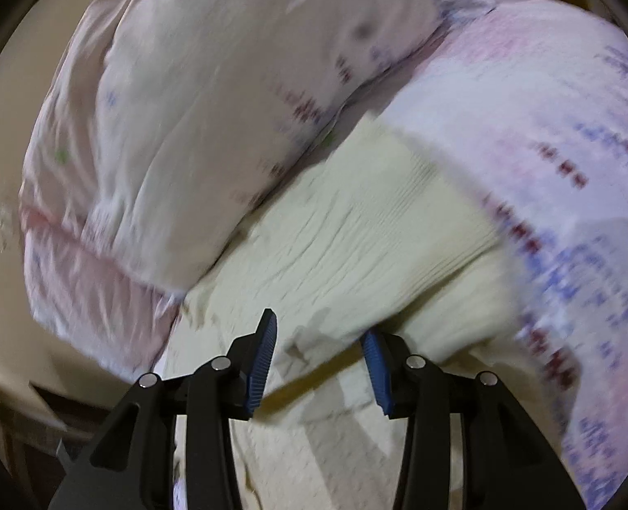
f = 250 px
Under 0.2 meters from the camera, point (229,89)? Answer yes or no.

yes

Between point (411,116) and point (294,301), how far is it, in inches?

about 6.3 inches

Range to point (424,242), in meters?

about 0.107 meters

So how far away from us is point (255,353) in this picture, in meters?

about 0.085 meters

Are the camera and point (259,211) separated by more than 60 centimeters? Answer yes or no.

no

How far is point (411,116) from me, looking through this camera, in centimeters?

about 15.9 centimeters

